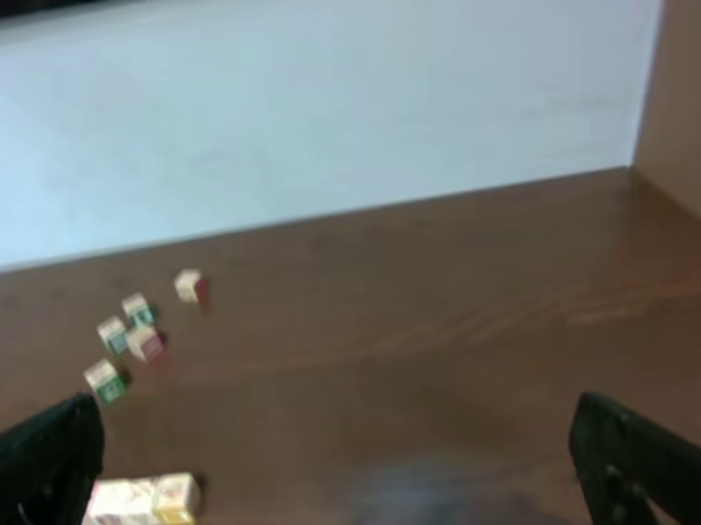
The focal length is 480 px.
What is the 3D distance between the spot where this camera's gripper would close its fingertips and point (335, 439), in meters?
0.403

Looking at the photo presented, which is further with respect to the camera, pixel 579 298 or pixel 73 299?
pixel 73 299

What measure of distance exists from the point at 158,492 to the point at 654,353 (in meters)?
0.510

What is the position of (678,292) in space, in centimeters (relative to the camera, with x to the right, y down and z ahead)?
(39.1, 3.6, 57.9)

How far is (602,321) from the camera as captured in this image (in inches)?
21.85

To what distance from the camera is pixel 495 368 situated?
0.520 m

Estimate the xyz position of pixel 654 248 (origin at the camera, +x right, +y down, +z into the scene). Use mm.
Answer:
(408, -19, 651)

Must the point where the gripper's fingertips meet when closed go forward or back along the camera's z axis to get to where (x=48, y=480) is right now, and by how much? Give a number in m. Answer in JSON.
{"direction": "back", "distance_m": 0.018}

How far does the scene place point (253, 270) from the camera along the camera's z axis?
729 millimetres

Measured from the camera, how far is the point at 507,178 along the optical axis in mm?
836

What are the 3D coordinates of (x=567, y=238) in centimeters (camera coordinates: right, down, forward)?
(31.1, -3.5, 69.4)

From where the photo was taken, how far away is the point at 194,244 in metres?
0.815

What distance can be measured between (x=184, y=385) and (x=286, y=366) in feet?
0.403

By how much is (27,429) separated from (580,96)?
2.842 feet

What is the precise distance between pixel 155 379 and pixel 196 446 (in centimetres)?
12.4

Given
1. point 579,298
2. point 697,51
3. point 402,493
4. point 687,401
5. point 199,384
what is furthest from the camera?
point 697,51

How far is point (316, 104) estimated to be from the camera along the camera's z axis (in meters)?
0.730

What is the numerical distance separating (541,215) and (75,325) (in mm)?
721

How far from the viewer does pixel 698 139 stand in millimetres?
683

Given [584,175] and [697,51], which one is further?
[584,175]

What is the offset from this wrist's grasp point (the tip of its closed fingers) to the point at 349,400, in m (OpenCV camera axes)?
(0.003, 0.113, 0.413)

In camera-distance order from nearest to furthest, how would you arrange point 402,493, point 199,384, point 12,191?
point 402,493
point 199,384
point 12,191

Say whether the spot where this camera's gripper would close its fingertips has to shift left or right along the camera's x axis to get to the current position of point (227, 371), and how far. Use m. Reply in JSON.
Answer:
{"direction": "left", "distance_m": 0.144}

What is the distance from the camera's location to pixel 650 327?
0.540 meters

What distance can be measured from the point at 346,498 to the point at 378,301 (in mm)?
268

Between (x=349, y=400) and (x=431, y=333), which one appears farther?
(x=431, y=333)

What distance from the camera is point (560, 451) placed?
17.11 inches
